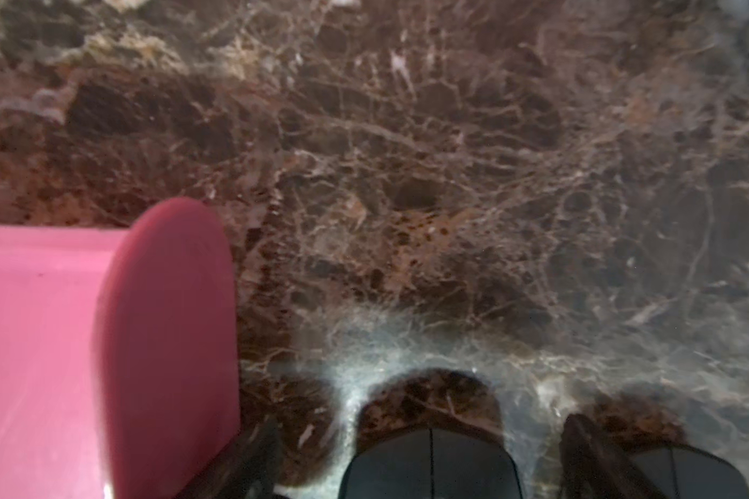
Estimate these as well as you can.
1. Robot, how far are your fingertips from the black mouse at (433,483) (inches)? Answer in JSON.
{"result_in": 0.6}
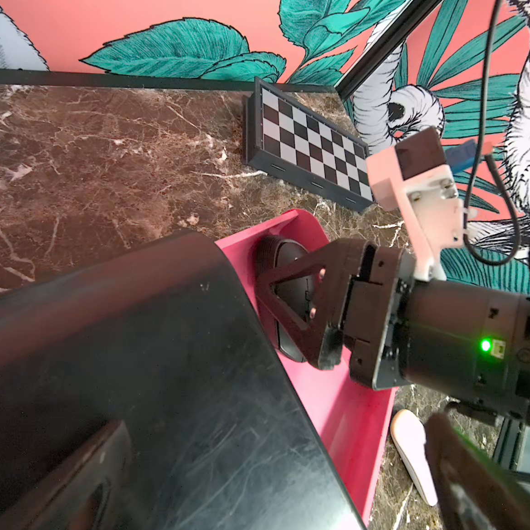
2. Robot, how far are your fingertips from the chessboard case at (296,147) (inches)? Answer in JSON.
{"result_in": 16.5}
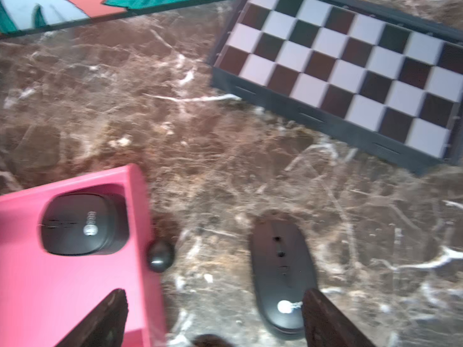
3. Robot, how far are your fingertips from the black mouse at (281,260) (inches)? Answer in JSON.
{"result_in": 4.7}
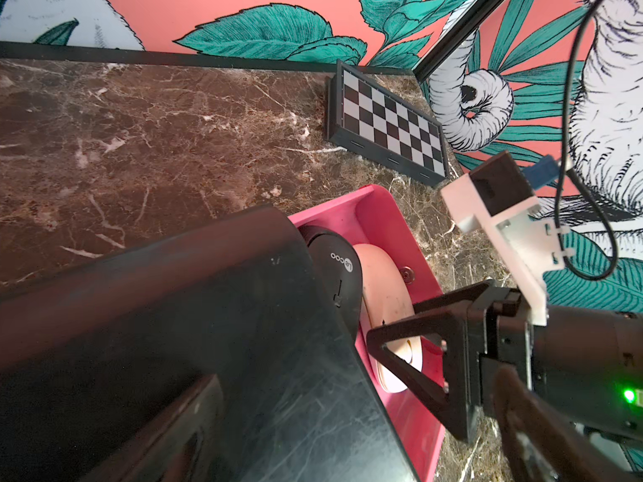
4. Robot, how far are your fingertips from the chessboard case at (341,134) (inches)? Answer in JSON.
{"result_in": 14.5}
